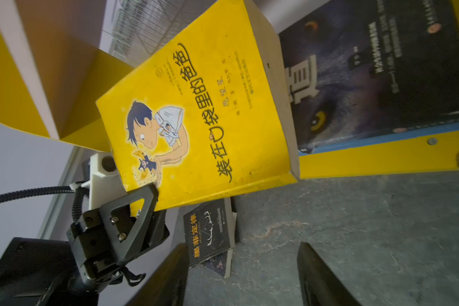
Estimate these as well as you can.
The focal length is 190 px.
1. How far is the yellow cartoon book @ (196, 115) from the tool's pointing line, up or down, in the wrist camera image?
1.5 inches up
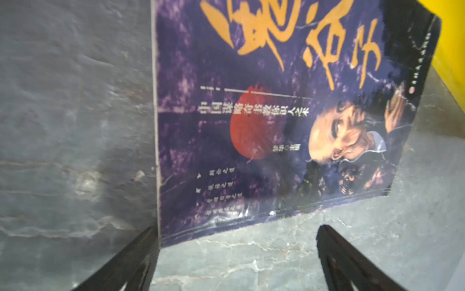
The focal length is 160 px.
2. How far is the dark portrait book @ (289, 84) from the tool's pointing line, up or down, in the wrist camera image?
2.9 inches up
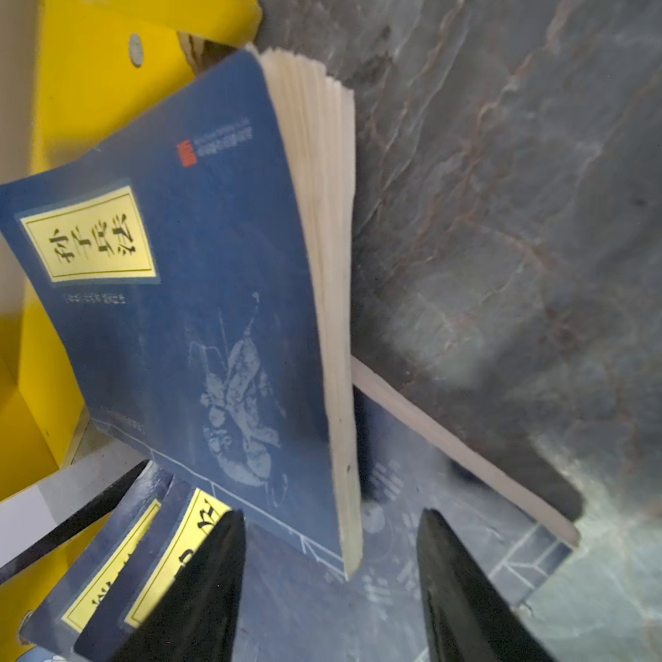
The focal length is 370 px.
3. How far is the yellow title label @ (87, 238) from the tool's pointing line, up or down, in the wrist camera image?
1.8 inches up
